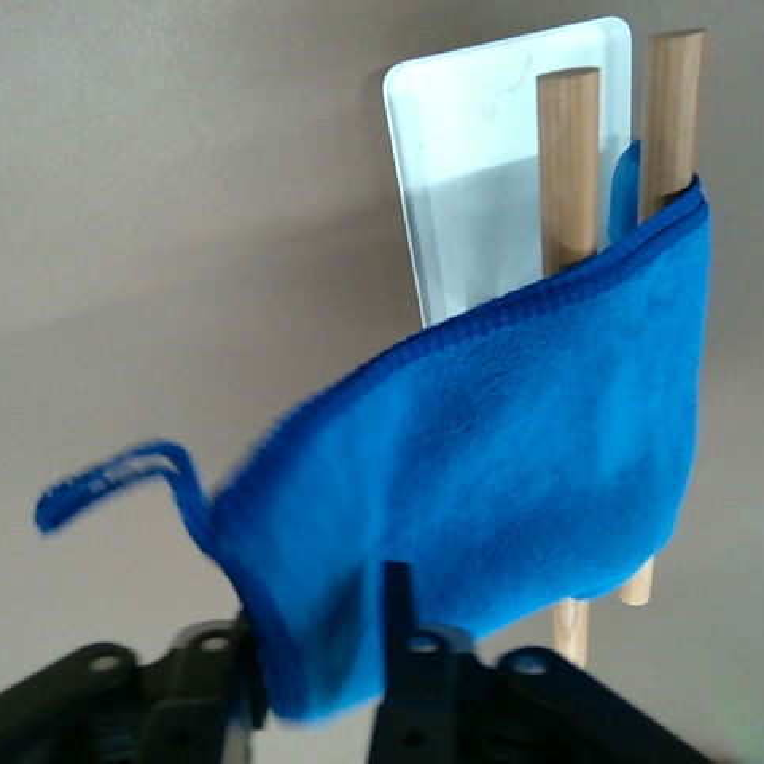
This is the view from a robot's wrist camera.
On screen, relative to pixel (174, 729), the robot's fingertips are higher.
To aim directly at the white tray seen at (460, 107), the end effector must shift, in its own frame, up.
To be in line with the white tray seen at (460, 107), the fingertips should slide 5 cm to the right.
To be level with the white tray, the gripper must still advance 12 cm.
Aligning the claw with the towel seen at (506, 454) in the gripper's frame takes 5 cm to the right and 4 cm up.
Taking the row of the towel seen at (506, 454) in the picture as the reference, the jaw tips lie below it.
